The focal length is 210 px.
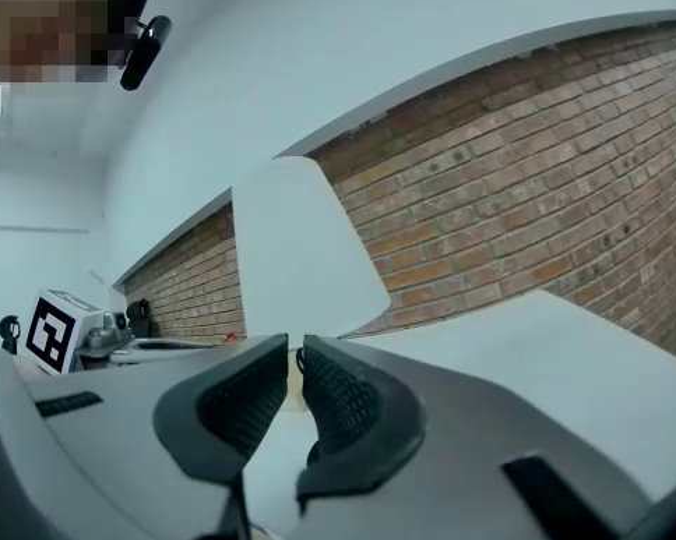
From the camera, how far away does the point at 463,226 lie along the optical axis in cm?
58.6

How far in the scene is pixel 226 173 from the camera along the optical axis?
71.4 cm

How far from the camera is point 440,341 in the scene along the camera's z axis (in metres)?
0.59

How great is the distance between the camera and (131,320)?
1.34m

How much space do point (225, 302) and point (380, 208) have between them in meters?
0.86

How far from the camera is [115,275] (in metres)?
1.45

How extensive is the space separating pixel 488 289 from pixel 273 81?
3.394ft

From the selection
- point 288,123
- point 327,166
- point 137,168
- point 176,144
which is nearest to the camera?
point 288,123

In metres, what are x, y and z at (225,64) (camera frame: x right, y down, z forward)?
(-0.533, -1.022, 0.656)

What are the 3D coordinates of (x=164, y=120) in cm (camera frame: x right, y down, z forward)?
(-114.5, -97.8, 89.2)

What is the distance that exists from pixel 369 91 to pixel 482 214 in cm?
48.7

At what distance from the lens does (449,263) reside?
2.018 feet

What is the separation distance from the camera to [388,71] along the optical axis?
45.5cm

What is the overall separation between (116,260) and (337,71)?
241.6cm

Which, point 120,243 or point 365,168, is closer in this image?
point 365,168

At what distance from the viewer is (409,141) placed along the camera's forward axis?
598 millimetres

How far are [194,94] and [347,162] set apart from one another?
1.02m

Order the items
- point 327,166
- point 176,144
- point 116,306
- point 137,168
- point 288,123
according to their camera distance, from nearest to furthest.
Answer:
point 288,123 → point 327,166 → point 176,144 → point 137,168 → point 116,306

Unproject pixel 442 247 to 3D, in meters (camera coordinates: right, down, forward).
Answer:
(0.314, -0.060, 0.616)

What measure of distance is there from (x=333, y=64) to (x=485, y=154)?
56.4 centimetres

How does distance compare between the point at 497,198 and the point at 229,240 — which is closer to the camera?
the point at 497,198

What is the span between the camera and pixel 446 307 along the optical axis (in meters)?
0.63

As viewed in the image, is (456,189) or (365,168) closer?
(456,189)
